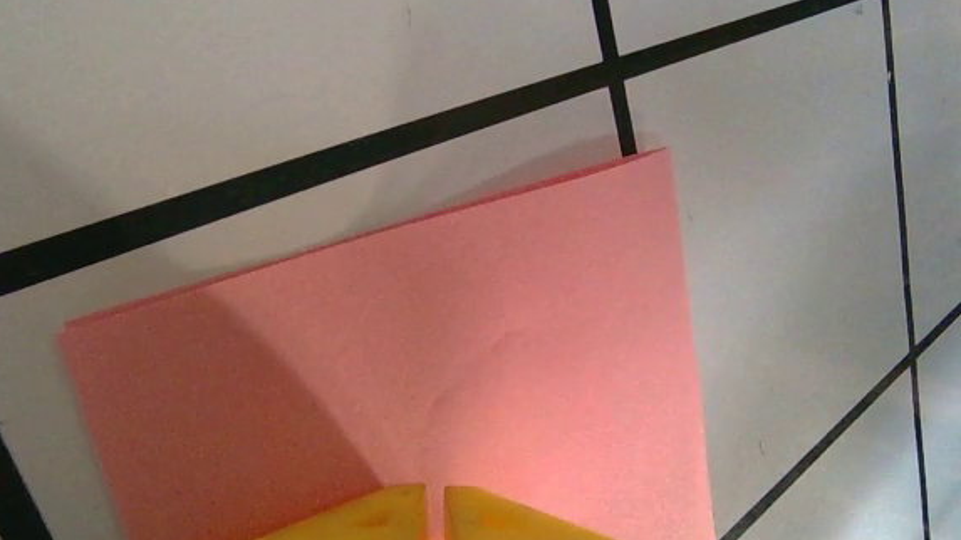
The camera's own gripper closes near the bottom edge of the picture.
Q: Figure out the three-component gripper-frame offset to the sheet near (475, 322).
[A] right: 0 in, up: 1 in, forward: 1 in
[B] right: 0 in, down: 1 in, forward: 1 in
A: [A]
